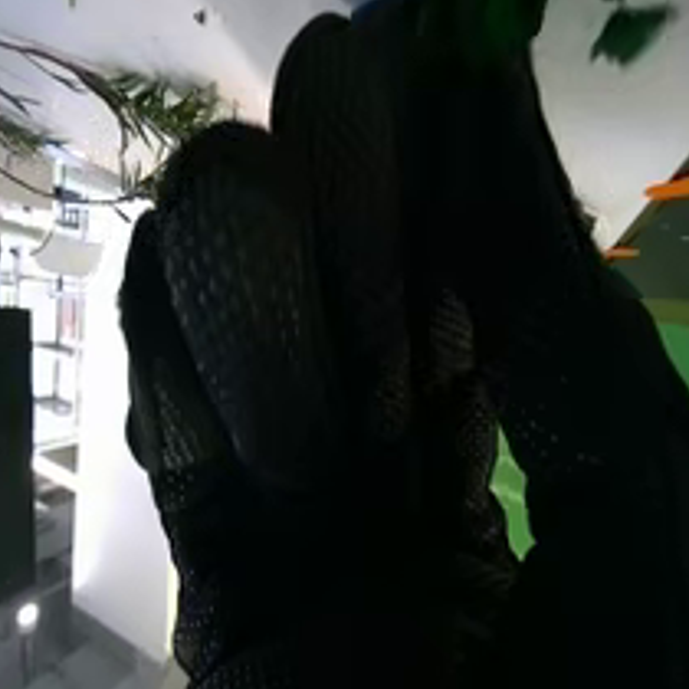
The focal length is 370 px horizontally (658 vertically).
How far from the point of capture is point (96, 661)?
3.187 m

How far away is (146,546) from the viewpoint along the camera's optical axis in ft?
10.194

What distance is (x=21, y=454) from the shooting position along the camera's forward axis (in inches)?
32.73

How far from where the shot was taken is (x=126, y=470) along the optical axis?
3.162m

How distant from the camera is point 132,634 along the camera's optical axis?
3158 mm

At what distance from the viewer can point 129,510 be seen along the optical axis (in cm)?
315.4

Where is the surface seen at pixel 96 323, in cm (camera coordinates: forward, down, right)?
(323.9, -10.4, -213.9)

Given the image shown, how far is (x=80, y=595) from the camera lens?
3.338m

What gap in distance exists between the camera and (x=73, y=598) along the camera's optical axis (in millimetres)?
3359

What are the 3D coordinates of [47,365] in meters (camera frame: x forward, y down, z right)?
(4.100, 0.131, -3.239)

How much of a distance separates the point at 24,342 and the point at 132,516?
2688mm

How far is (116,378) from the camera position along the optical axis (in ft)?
10.434

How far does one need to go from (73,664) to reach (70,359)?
5.837 feet

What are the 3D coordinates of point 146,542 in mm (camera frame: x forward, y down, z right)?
(3107, 930, -1651)

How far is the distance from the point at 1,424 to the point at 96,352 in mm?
2834
